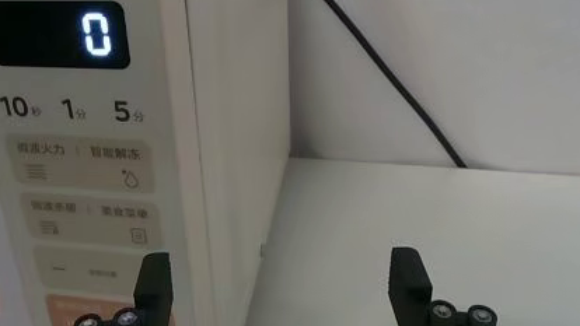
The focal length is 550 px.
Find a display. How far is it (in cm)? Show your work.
Pixel: (55, 32)
Opposite edges: (55, 0), (55, 67)
Size in pixels = 67 − 0 = 67 px
Real size ≈ 2.4 cm
Depth = focal length × real size / size in pixels = 550 × 2.4 / 67 = 19.7 cm
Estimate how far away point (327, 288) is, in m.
0.370
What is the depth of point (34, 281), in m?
0.234
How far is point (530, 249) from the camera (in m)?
0.394
